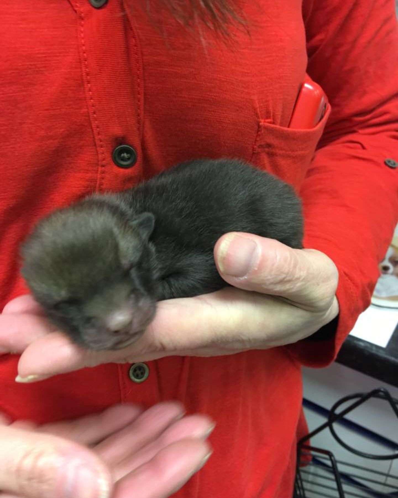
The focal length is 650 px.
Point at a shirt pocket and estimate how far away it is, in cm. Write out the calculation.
Position in the image: (287, 149)
Edge pixels: (252, 163), (323, 131)
Span in the image = sqrt((323 - 252)**2 + (163 - 131)**2) = 78 px
Real span ~ 4.2 cm
Depth = focal length * real span / span in the image = 650 * 4.2 / 78 = 35.0 cm
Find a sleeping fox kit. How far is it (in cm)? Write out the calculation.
Position in the image: (149, 247)
Edge pixels: (35, 297), (288, 185)
Span in the image = sqrt((288 - 35)**2 + (297 - 185)**2) = 277 px
Real span ~ 13.2 cm
Depth = focal length * real span / span in the image = 650 * 13.2 / 277 = 31.0 cm
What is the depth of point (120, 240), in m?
0.305
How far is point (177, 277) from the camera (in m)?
0.324
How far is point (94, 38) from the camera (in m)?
0.283
